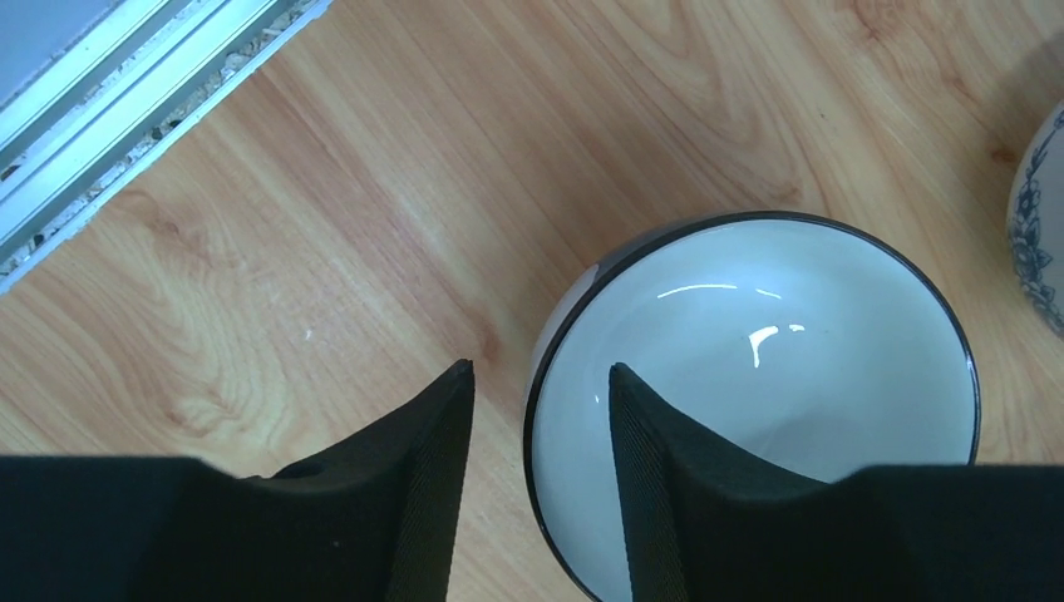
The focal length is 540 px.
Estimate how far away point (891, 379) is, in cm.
13.7
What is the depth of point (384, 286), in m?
0.179
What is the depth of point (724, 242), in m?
0.126
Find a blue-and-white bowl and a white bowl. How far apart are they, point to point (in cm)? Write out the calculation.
Blue-and-white bowl: pixel (1035, 203), depth ≈ 15.2 cm
White bowl: pixel (773, 319), depth ≈ 14.7 cm
Difference across the image ≈ 8.4 cm
Depth difference = 15.2 − 14.7 = 0.5 cm
Total distance = √(difference across the image² + depth difference²) = √(8.4² + 0.5²) = 8.4 cm
